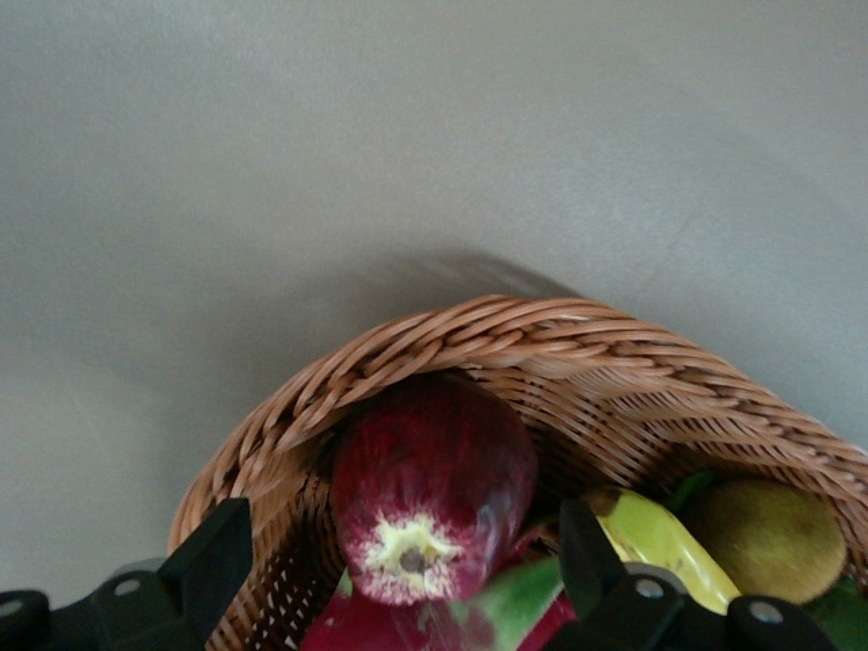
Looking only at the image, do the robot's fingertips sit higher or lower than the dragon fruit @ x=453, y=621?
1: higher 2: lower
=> 1
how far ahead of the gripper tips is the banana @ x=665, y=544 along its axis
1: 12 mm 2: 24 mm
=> 2
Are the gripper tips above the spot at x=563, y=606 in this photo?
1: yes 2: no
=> 1
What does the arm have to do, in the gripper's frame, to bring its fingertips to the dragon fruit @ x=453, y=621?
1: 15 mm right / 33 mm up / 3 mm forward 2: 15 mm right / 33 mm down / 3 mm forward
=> 2
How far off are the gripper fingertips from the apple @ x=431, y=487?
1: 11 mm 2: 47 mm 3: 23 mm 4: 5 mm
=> 3
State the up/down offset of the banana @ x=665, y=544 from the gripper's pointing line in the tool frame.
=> 17 mm down
